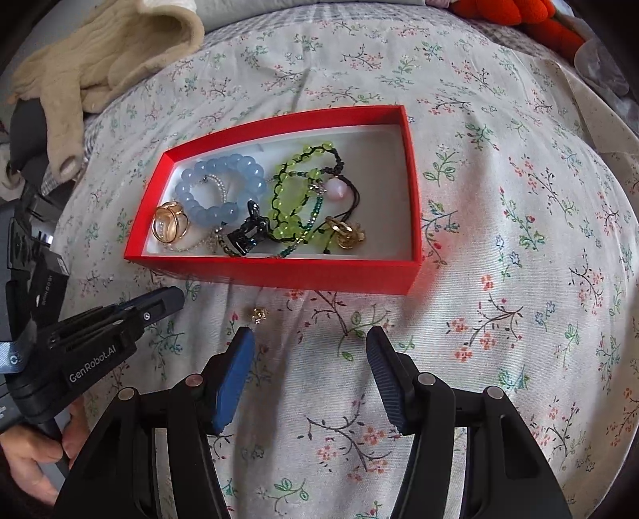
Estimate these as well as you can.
**Question:** what's the real distance point (406, 80) to the bed cover @ (499, 199)
Give it in centimetres. Tell me briefly.
**Answer:** Roughly 19.1cm in a straight line.

**Question:** From where the camera stands, is point (320, 202) or the small gold earring @ (258, 315) closer? Tell me briefly.
**Answer:** Point (320, 202) is closer.

**Question:** Please estimate how far point (320, 202) lies from point (181, 79). Give it in centimetres. Tell me briefly.
**Answer:** My estimate is 42.9cm.

**Question:** Looking at this photo, what's the depth of the floral bedsheet @ (499, 279) (centimetres)? Tell me briefly.
**Answer:** That's 12.3cm.

**Question:** From the camera, how far is the bed cover @ (499, 199) (centimetres)? Tell me briefly.
**Answer:** Maybe 13.5cm.

**Question:** From this vantage point, how far off is point (181, 79) (centimetres)? Tell me briefly.
**Answer:** Estimated at 29.1cm.

**Question:** Which is the more distant of point (406, 80) and point (164, 178)? Tell me briefly.
**Answer:** The farther one is point (406, 80).

**Question:** quick check: point (108, 235) or point (282, 329) closer to cam? Tell me briefly.
**Answer:** Looks like point (282, 329).

